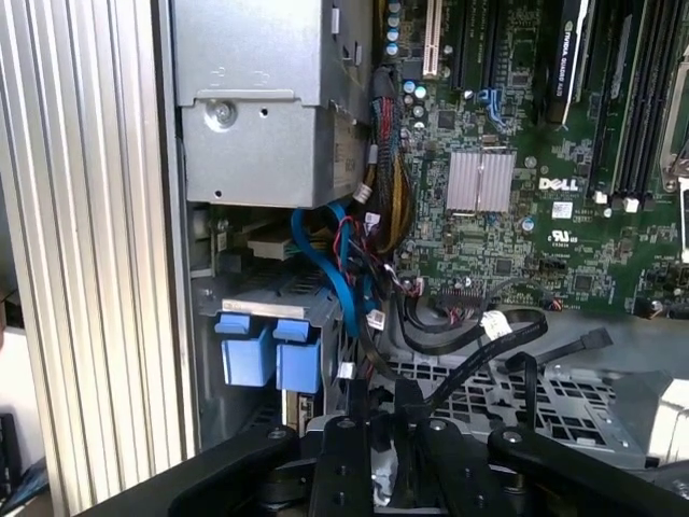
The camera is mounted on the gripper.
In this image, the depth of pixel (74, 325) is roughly 43.6 centimetres.
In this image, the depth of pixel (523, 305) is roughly 32.6 centimetres.
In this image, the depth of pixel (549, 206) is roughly 30.4 centimetres.
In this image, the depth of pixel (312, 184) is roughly 18.7 centimetres.
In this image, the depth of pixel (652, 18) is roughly 25.7 centimetres.
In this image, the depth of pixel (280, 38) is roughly 17.4 centimetres.
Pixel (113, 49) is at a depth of 36.2 centimetres.
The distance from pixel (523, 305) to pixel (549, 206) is 7.7 centimetres.
